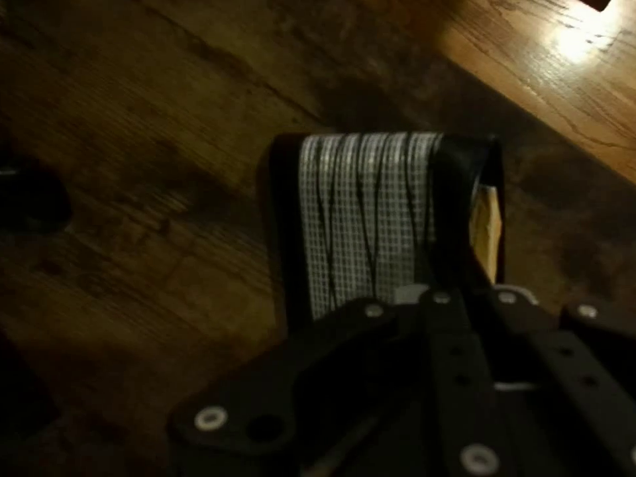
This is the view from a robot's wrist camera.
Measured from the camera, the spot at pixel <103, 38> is 21.9 centimeters away.
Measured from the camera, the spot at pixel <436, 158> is 15.7 centimeters away.
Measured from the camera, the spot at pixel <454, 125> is 20.0 centimeters away.
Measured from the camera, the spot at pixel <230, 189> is 22.2 centimeters away.
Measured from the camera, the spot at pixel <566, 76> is 89.1 centimeters away.
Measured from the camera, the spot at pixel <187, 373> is 24.3 centimeters away.
